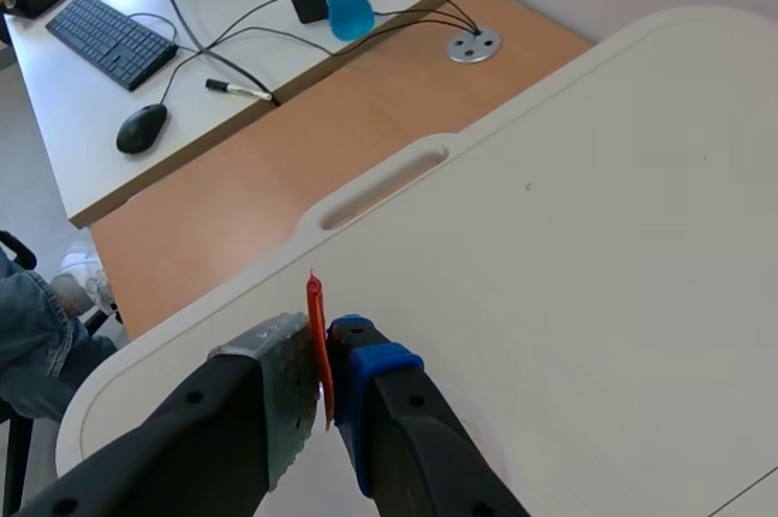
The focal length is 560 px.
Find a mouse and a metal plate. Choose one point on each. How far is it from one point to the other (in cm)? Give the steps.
Mouse: at (139, 129), depth ≈ 82.8 cm
Metal plate: at (467, 47), depth ≈ 77.2 cm
Difference in the image plane ≈ 49.4 cm
Depth difference = 82.8 − 77.2 = 5.6 cm
Straight-line distance = √(difference in the image plane² + depth difference²) = √(49.4² + 5.6²) = 49.7 cm
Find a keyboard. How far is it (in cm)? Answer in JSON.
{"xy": [120, 47], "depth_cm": 98.5}
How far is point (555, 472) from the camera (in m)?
0.262
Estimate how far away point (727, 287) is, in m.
0.285
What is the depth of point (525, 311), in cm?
30.7
